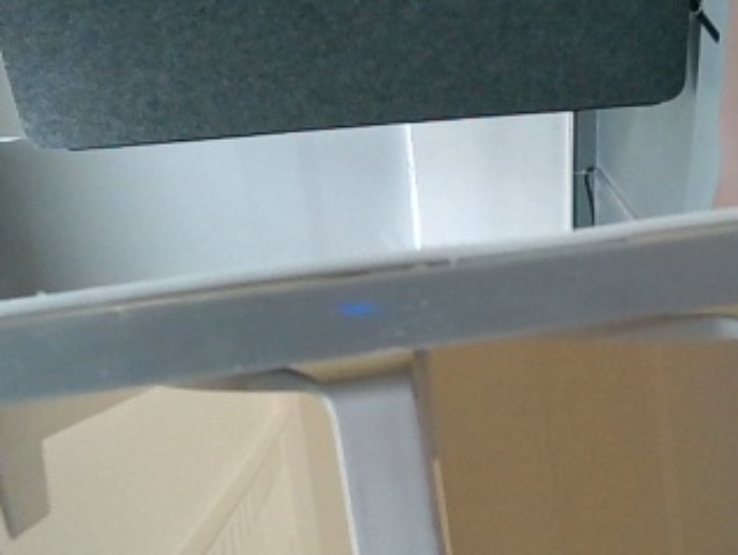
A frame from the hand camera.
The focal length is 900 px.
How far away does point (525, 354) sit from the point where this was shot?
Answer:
about 20.1 cm
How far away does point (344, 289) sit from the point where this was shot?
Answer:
about 11.7 cm
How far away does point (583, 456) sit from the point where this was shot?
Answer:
about 20.2 cm
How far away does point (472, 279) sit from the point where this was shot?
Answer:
about 11.7 cm
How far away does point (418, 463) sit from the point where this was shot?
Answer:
about 12.2 cm
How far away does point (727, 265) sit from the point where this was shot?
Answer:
about 11.6 cm
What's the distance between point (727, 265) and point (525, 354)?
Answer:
about 8.8 cm
